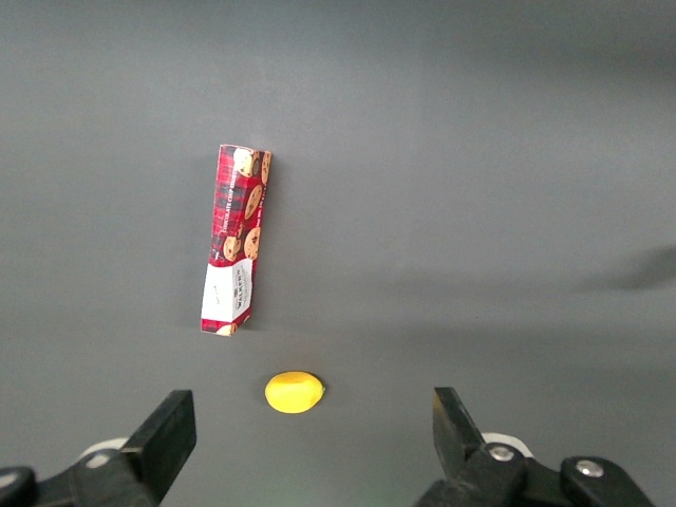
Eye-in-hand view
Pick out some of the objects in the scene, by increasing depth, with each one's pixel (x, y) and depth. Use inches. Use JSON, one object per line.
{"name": "red cookie box", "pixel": [242, 172], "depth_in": 18.3}
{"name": "yellow lemon", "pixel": [287, 392], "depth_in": 22.5}

